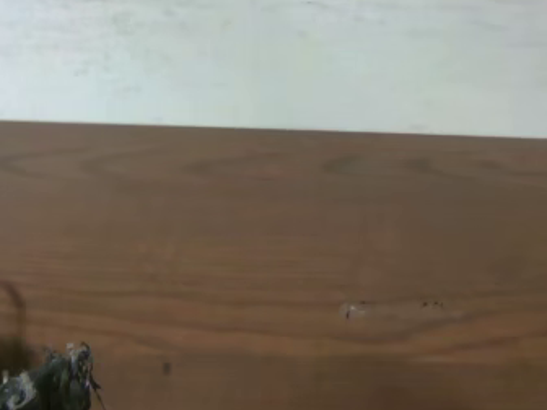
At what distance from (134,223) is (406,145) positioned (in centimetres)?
30.5

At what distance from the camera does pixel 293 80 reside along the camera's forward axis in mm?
593

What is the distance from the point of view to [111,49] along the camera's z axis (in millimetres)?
600

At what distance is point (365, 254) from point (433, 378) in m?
0.127

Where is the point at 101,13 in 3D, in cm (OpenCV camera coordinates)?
(-17.9, -20.2, 58.2)

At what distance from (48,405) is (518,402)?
27.3 centimetres

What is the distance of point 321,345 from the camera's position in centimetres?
32.9

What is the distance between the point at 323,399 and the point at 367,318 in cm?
7.4

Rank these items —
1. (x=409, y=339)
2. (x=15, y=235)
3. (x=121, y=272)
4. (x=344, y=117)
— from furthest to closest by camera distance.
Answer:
(x=344, y=117) → (x=15, y=235) → (x=121, y=272) → (x=409, y=339)

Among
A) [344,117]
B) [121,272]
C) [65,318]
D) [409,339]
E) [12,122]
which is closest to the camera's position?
[409,339]

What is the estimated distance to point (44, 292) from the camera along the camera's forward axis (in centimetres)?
38.4

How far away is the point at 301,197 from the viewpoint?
48.7cm

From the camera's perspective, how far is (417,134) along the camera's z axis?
60.7cm

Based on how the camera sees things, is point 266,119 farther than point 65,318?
Yes

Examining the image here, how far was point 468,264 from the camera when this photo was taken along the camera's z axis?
39.4cm

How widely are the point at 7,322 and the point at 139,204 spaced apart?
15.7cm

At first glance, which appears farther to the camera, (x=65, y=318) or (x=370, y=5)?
(x=370, y=5)

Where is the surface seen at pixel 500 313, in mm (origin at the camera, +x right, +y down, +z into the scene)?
(156, 74, 346)

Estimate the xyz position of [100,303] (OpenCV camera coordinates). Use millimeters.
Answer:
(-115, 67, 372)

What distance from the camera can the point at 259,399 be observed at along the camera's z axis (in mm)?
296

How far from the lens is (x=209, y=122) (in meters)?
0.629

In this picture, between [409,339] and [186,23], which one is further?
[186,23]

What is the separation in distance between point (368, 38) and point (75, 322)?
1.309 ft
